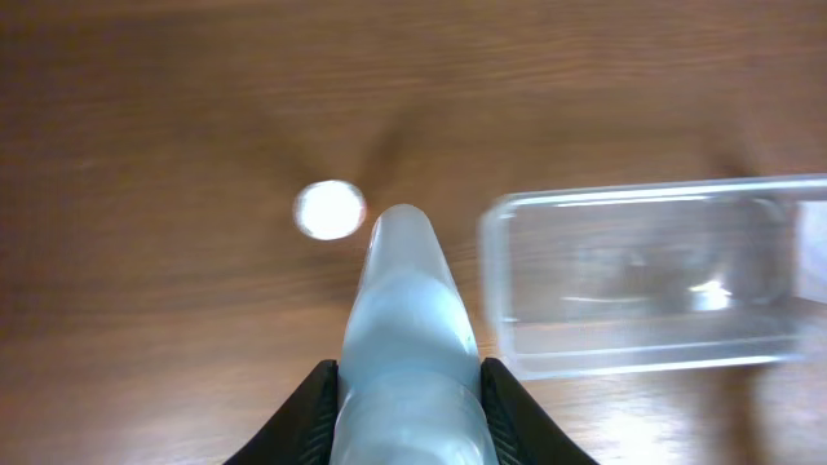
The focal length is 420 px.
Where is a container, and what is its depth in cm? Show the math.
Position in the image: (655, 277)
Edges: (651, 185), (663, 368)
Size in pixels = sqrt((663 - 651)^2 + (368 - 185)^2) = 183 px
Physical size: about 17.7 cm
Distance from the camera = focal length * physical size / size in pixels = 420 * 17.7 / 183 = 40.6 cm
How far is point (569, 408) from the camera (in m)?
0.401
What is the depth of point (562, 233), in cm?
39.3
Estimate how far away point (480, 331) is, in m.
0.393
